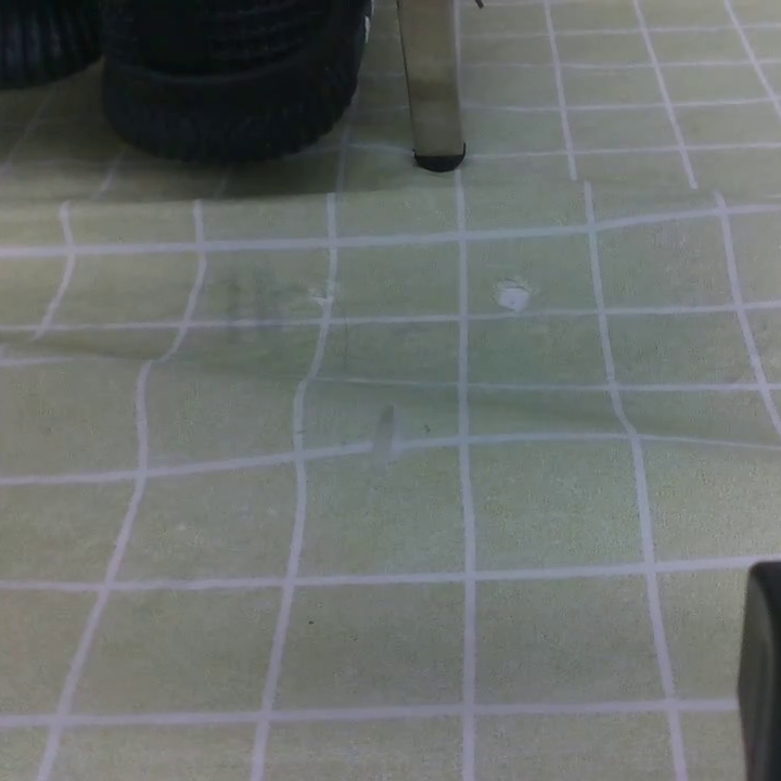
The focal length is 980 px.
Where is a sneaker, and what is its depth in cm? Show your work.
Location: (232, 72)
Edges: (103, 81), (357, 81)
Size in pixels = 357 - 103 = 254 px
Real size ~ 9.9 cm
Depth = focal length * real size / size in pixels = 980 * 9.9 / 254 = 38.2 cm
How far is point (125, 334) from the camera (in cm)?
34.9
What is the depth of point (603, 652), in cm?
24.2
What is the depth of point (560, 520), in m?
0.273
